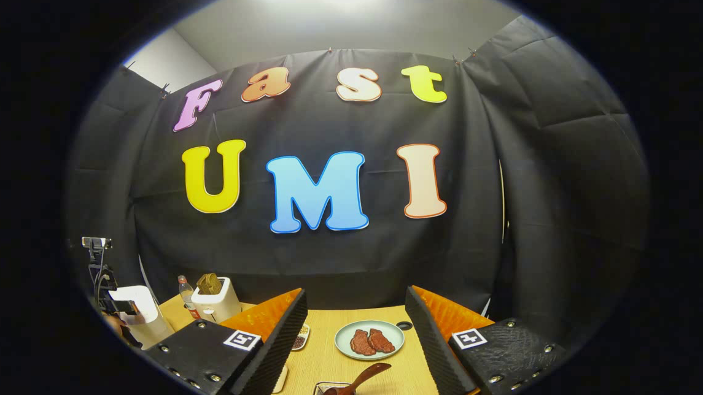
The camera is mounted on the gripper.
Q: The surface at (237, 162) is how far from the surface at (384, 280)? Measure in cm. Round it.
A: 74
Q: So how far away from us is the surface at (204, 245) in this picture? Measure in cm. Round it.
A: 62
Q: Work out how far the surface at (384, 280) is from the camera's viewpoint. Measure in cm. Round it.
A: 65
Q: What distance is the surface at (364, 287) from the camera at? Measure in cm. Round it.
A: 65
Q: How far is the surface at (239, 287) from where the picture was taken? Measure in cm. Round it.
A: 62
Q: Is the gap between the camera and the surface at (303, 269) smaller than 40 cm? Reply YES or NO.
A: NO.
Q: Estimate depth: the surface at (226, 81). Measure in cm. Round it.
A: 67
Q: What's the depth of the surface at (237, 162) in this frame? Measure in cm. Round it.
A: 65
